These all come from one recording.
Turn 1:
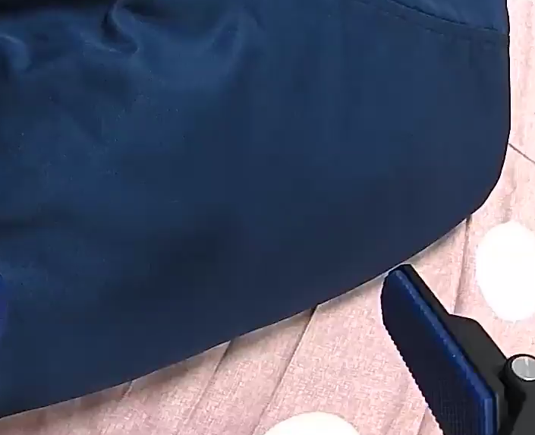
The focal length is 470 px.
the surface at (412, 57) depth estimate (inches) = 8.0
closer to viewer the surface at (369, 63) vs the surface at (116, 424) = surface at (369, 63)
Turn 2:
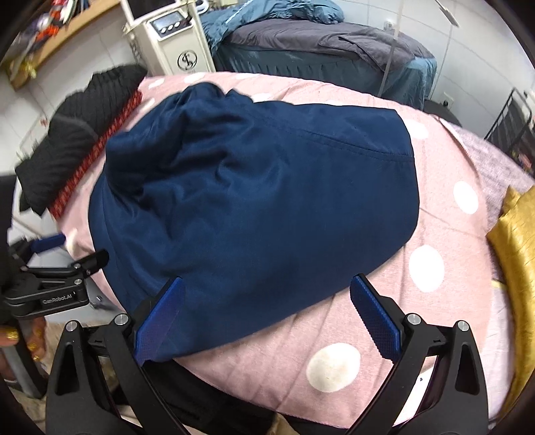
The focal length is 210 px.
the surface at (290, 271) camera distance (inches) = 6.6
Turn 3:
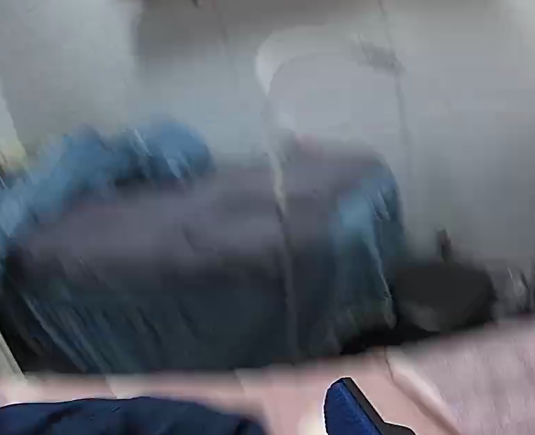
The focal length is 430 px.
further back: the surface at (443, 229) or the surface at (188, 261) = surface at (443, 229)
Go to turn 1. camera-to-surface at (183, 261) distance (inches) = 6.9
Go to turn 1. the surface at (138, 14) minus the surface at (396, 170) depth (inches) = -2.7
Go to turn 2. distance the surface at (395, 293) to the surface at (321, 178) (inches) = 7.9
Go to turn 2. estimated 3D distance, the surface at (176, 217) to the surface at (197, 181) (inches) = 1.3
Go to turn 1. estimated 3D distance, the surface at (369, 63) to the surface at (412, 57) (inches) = 1.1
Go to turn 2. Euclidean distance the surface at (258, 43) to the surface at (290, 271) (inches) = 52.3
